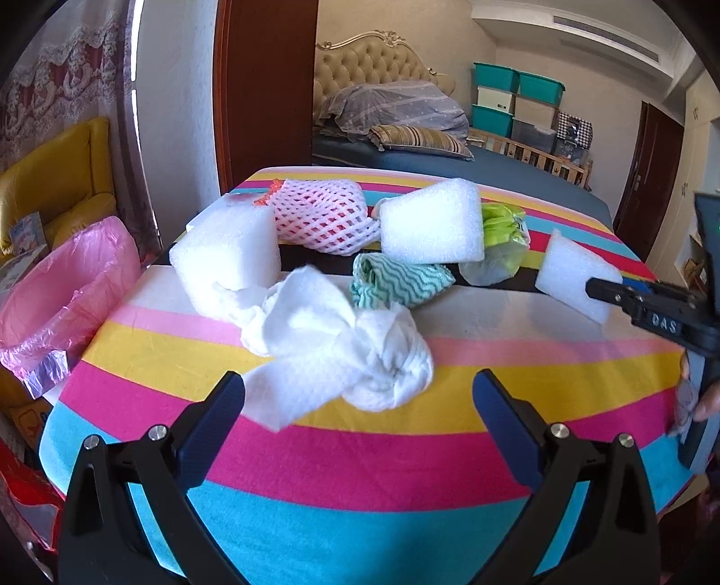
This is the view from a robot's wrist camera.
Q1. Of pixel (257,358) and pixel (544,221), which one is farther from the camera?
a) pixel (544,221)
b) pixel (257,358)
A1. a)

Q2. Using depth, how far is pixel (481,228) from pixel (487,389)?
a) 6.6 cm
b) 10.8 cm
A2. b)

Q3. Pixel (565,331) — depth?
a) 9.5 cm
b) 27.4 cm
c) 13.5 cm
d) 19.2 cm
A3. d)

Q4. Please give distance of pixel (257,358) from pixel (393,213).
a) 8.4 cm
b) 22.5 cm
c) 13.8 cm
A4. c)

